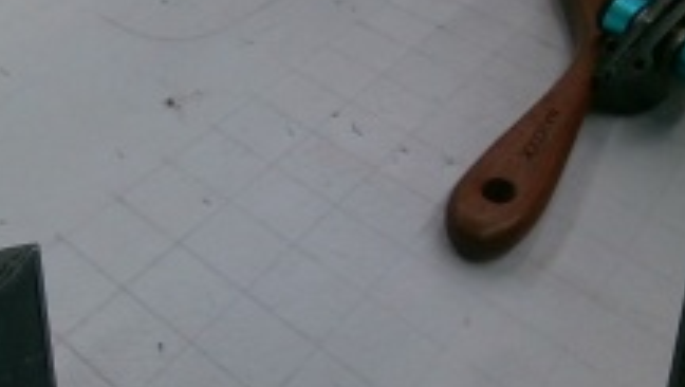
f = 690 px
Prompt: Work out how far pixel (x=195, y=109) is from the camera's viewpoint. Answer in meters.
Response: 0.218 m.

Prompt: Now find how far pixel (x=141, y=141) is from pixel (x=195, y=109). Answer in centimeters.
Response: 2.2 cm.

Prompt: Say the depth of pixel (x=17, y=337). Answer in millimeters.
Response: 82 mm.

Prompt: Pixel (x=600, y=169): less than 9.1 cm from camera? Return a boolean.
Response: False

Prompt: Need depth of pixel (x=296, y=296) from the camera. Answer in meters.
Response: 0.174 m.

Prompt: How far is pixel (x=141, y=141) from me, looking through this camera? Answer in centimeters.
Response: 20.6 cm.

